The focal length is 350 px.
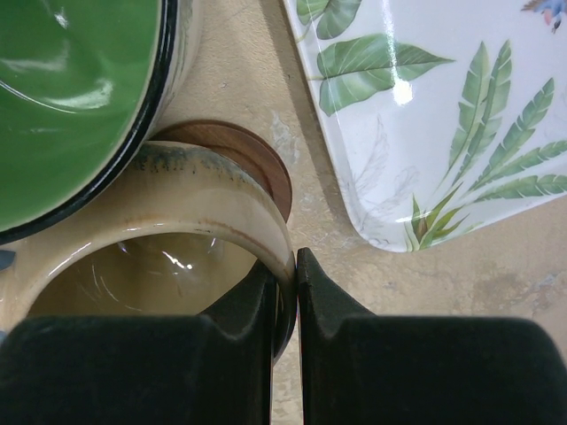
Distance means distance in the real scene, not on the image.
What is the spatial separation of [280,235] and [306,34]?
0.299 feet

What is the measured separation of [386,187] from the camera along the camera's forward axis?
208 mm

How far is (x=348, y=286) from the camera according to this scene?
0.811 ft

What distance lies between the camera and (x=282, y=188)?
19.4cm

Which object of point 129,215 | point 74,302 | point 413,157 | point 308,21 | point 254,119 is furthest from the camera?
point 413,157

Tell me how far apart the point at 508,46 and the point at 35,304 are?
234 mm

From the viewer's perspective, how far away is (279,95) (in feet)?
0.574

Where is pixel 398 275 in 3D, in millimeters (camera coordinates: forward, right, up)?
(251, 79, -42)

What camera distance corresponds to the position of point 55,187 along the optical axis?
0.235 ft

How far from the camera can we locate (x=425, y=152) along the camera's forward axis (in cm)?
20.0

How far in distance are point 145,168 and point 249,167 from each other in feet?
0.272

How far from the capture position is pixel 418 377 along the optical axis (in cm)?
3.1

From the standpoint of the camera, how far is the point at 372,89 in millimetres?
176

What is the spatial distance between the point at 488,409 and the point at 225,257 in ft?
0.459

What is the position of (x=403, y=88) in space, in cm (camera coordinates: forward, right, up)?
(17.9, 5.9, 6.6)

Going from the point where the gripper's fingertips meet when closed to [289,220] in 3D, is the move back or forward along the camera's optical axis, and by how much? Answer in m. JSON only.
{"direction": "forward", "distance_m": 0.062}

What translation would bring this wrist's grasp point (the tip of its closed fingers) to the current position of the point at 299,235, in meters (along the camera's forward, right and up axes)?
(0.069, 0.007, 0.005)

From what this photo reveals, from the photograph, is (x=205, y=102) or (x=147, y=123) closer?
(x=147, y=123)

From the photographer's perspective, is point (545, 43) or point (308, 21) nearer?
point (308, 21)

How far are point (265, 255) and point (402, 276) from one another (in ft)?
0.563

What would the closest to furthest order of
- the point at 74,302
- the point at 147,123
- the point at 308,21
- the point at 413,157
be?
the point at 147,123 < the point at 74,302 < the point at 308,21 < the point at 413,157

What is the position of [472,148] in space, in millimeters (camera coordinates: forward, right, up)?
(204, 108, 41)

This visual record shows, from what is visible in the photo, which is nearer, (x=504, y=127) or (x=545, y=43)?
(x=545, y=43)

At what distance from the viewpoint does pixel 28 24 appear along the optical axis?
0.452 ft

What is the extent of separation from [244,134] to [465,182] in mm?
140

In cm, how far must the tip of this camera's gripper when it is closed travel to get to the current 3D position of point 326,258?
8.6

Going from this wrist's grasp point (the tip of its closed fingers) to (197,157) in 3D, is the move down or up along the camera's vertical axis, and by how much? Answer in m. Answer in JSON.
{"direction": "up", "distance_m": 0.036}
